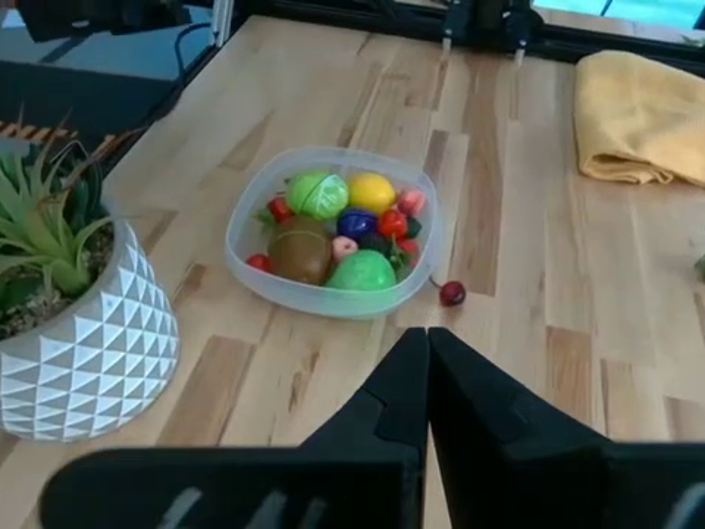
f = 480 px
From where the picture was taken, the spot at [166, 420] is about 337 mm away.
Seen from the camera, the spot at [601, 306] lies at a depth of 396 mm.
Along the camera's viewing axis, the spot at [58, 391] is 269 mm out.
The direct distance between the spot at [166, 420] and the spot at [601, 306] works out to 355 mm.
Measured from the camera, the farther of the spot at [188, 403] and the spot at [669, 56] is the spot at [669, 56].
